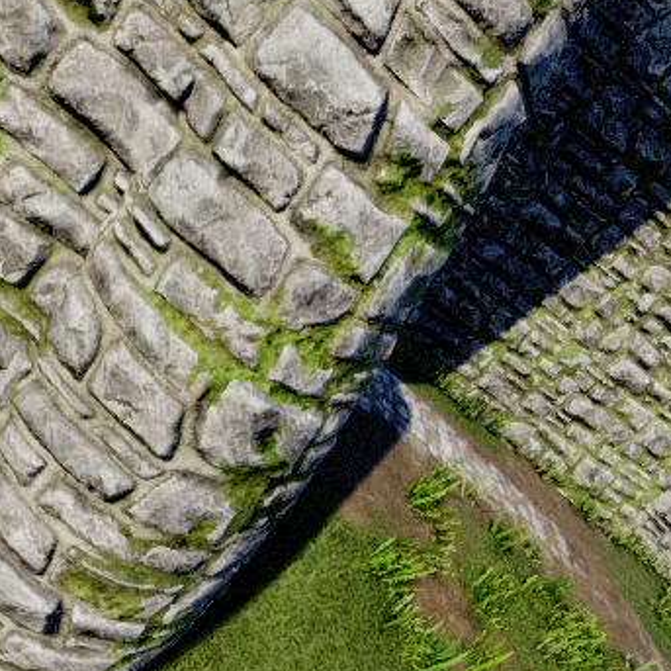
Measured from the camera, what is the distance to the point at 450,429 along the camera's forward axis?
35.7 ft

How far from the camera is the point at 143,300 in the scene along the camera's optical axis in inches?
116

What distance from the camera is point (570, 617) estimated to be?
8193 mm

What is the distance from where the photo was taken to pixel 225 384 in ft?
9.87

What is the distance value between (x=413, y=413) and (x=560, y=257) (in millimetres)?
4387

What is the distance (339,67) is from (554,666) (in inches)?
311

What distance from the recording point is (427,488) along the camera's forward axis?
7.54 metres

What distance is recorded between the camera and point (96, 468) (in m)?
3.02

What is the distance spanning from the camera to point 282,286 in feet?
9.74

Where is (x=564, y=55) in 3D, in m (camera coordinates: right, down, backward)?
(3.71, -4.57, -11.17)

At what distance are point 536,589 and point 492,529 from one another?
37.4 inches

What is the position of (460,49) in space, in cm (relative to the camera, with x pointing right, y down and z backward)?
(53, -123, -290)

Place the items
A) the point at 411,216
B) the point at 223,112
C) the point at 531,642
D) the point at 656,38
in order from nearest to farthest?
the point at 223,112 → the point at 411,216 → the point at 531,642 → the point at 656,38

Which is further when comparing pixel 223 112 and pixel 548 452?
pixel 548 452

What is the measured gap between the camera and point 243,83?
2859mm

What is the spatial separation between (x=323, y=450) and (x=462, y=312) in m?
8.83

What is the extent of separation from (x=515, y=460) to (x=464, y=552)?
463 centimetres

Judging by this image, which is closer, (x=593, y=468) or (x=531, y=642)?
(x=531, y=642)

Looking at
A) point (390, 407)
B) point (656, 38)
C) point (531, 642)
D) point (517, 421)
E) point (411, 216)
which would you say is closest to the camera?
point (411, 216)

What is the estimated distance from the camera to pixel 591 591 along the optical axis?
10.2 metres

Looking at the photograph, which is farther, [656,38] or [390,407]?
[656,38]

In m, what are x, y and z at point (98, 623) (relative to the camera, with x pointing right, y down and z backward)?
(-1.36, 1.65, -3.35)

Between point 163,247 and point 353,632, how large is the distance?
4.31 metres
